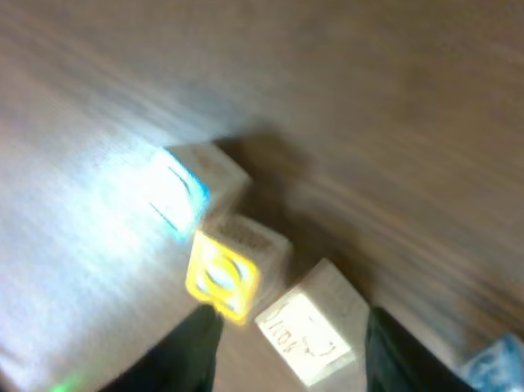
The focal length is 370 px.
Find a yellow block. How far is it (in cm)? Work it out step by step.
Position in the image: (223, 274)
Opposite edges: (190, 260), (253, 298)
Size in the image = √((253 − 190)² + (298 − 260)²) = 74 px
Actual size ≈ 3.1 cm
Depth = focal length × actual size / size in the image = 370 × 3.1 / 74 = 15.5 cm
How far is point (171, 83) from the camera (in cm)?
17.8
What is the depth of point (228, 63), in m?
0.162
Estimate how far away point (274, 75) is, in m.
0.153
